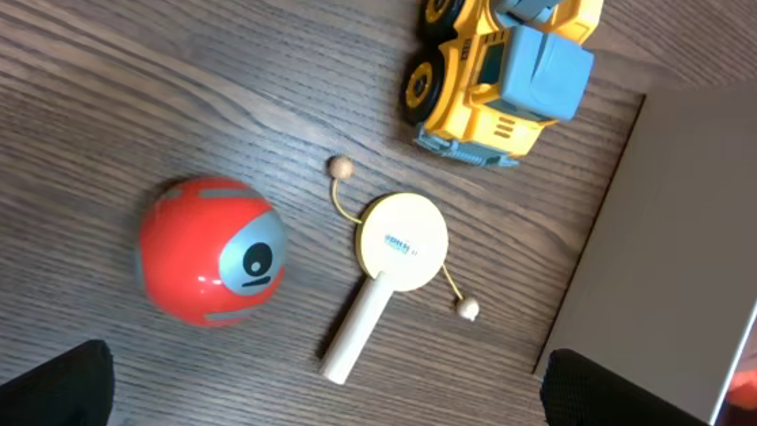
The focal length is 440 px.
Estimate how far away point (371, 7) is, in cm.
21.9
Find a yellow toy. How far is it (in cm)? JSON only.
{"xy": [496, 83], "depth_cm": 17.6}
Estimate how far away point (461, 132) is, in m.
0.20
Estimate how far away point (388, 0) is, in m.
0.22
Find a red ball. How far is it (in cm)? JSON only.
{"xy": [212, 238], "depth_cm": 15.3}
